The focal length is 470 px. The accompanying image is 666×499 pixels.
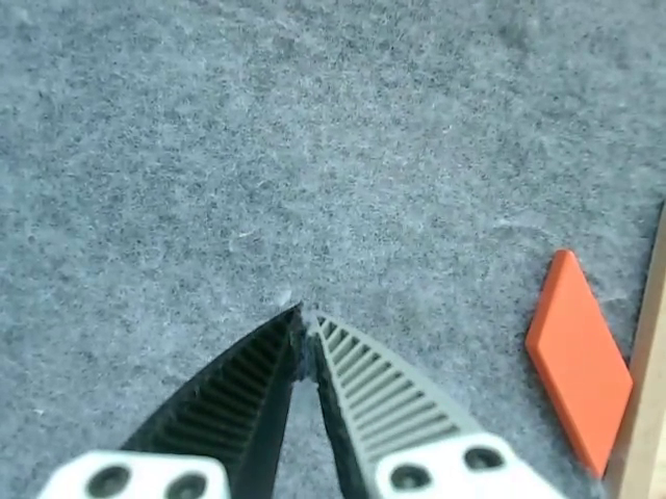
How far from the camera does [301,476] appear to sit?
15.8 centimetres

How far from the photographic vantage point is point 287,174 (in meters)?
0.16

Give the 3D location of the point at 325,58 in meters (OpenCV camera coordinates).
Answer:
(-0.003, -0.066, 0.163)

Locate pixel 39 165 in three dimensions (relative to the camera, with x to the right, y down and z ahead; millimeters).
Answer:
(-100, -29, 161)

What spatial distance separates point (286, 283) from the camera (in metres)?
0.16

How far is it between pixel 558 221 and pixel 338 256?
76 millimetres

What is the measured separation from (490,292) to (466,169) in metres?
0.04

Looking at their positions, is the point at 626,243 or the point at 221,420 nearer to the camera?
the point at 221,420

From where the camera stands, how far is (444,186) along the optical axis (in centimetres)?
16.2

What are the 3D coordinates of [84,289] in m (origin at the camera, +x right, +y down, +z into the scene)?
(-0.083, 0.013, 0.159)

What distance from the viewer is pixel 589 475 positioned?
159 mm

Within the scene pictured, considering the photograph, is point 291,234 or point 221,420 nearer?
point 221,420

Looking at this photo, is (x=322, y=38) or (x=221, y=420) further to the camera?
(x=322, y=38)

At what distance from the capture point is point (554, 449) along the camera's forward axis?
159mm

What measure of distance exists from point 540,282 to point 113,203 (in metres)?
0.15

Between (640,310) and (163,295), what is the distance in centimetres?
16.3

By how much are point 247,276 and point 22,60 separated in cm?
10.8

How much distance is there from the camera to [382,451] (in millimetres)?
81

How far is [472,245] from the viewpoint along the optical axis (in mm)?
162

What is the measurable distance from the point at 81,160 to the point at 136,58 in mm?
40

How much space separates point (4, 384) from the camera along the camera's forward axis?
157mm
